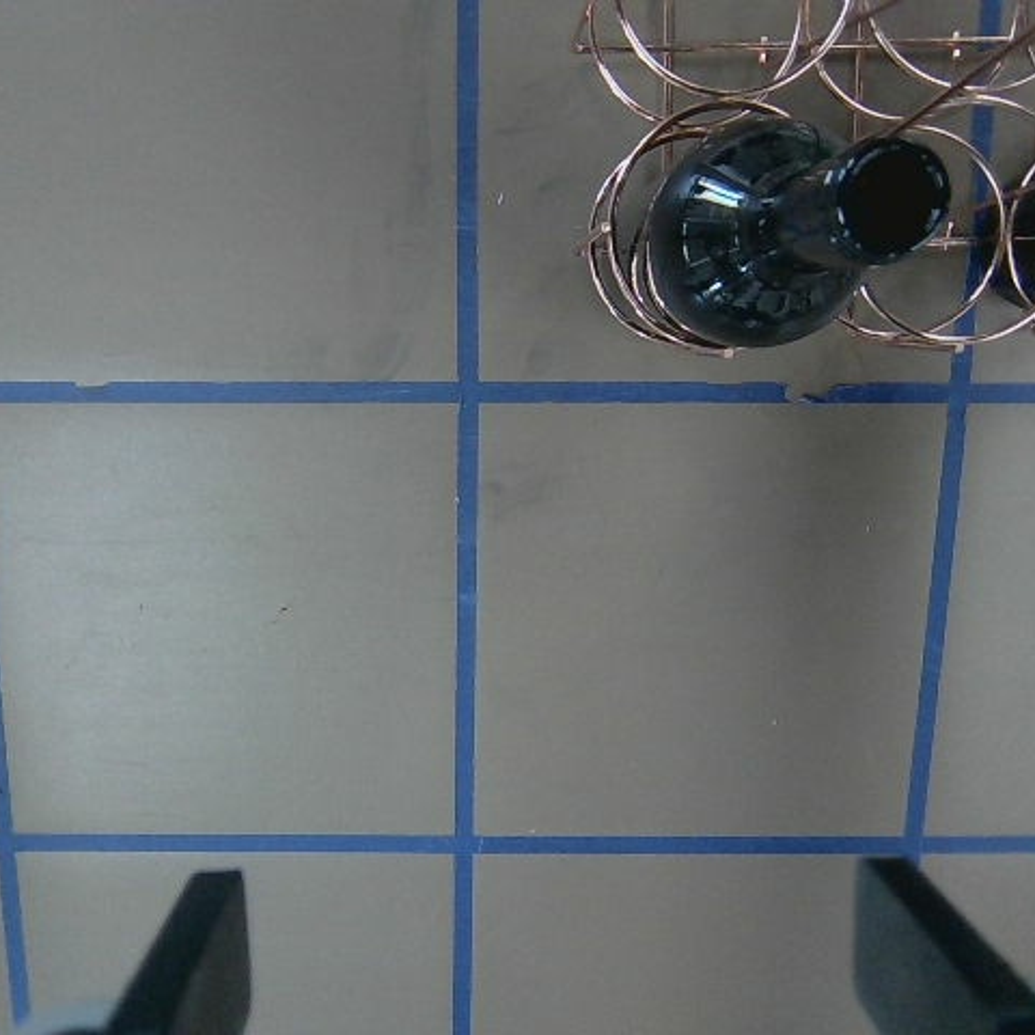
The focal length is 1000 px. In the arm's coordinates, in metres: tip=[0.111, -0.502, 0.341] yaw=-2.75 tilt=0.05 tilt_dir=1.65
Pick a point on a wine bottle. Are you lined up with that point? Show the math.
Wine bottle: at (770, 225)
Where the gripper would land: (506, 540)
Error right in the picture ≈ 0.069 m
Error up in the picture ≈ 0.121 m
Picture right, in the arm's axes = (cos(yaw), sin(yaw)) = (cos(-2.75), sin(-2.75)) = (-0.924, -0.382)
Picture up, in the arm's axes = (-sin(yaw), cos(yaw)) = (0.382, -0.924)
Move = error right × picture right + error up × picture up = 0.069 × (-0.924, -0.382) + 0.121 × (0.382, -0.924) = (-0.018, -0.138) m
Target = tip + move = (0.111, -0.502) + (-0.018, -0.138) = (0.093, -0.640) m
Distance to move = √((-0.018)² + (-0.138)²) = 0.139 m
Lined up (within 0.02 m)? 0.139 ≥ 0.02, so no
